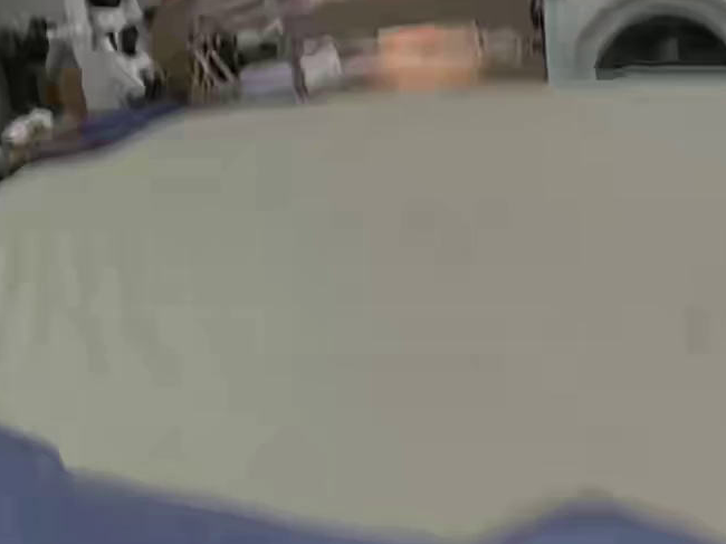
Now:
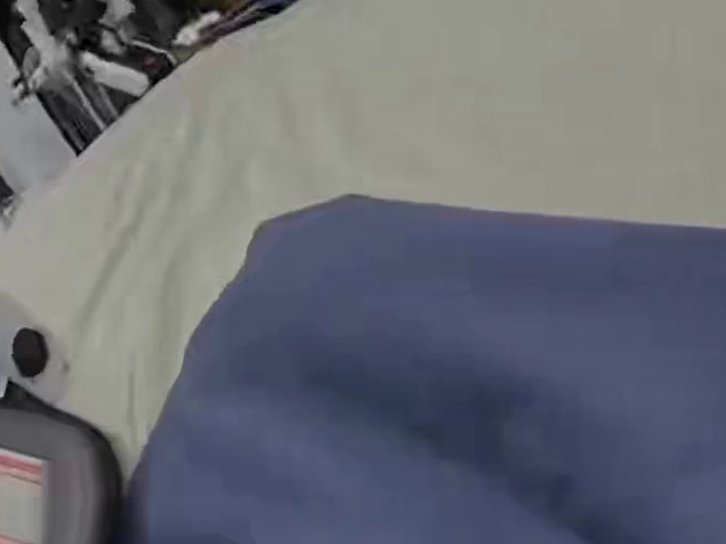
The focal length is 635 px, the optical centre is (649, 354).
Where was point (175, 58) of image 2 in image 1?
[1, 158]
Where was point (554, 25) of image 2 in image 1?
[297, 243]
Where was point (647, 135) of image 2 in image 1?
[324, 360]
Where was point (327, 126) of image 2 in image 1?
[117, 304]
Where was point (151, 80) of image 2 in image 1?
out of view
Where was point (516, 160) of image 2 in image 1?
[238, 368]
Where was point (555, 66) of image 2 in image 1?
[284, 287]
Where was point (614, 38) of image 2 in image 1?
[332, 267]
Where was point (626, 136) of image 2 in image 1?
[310, 360]
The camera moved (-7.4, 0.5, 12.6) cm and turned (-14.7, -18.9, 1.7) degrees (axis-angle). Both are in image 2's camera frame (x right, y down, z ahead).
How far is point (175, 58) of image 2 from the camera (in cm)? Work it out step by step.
Match in image 1: (1, 158)
Lens distortion: too large to triangulate
Depth by eye ≈ 228.1 cm
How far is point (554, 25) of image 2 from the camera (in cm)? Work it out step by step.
Match in image 1: (297, 243)
Lens distortion: too large to triangulate
Depth by eye ≈ 39.8 cm
